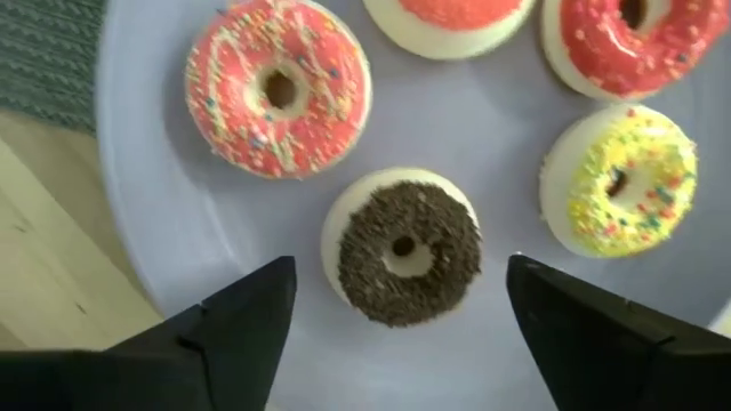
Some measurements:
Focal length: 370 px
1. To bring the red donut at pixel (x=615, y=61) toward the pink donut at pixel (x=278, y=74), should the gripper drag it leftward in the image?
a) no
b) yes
b)
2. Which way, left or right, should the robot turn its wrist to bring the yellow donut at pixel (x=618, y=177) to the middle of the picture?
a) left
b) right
b)
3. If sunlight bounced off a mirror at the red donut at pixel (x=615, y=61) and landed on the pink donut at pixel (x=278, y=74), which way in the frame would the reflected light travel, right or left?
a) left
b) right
a)
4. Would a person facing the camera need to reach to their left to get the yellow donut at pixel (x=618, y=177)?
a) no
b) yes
b)
